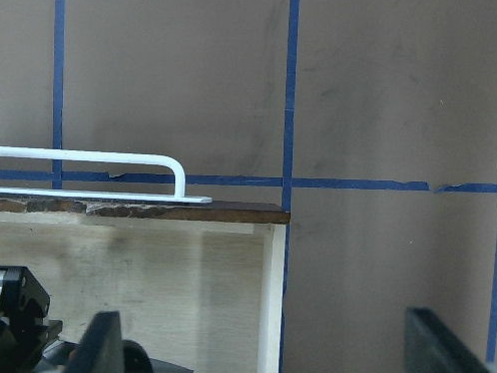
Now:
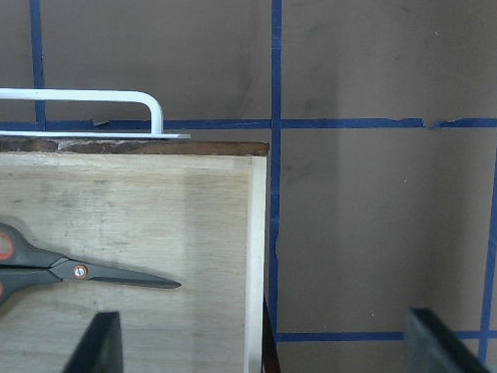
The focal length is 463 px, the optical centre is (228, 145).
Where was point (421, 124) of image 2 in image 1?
[426, 188]
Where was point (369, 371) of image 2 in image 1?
out of view
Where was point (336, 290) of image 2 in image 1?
[341, 349]
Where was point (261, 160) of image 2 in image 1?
[281, 228]
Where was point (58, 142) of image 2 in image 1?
[86, 204]
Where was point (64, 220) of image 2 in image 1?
[81, 276]
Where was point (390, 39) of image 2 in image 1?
[398, 105]
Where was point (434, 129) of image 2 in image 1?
[439, 193]
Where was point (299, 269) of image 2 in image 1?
[305, 327]
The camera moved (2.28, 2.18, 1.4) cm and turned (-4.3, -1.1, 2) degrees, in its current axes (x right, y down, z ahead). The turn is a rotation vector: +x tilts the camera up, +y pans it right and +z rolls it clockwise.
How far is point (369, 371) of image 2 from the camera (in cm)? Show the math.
In image 1: out of view, so can't triangulate
Depth by eye ≈ 52.3 cm
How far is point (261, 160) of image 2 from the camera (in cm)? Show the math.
In image 1: (281, 228)
Lens distortion: small
Corrected for the turn = (281, 228) rotated by (4.3, 1.1, -2) degrees = (292, 191)
Disparity in x = 292 - 261 = 31 px
Pixels from centre = 292 - 228 = 64 px
Depth = (focal length × move right - pixels from centre × move ahead) / disparity = (463 × 2.28 - 64 × 1.4) / 31 = (1055.64 - 89.6) / 31 = 966.04 / 31 = 31.2 cm
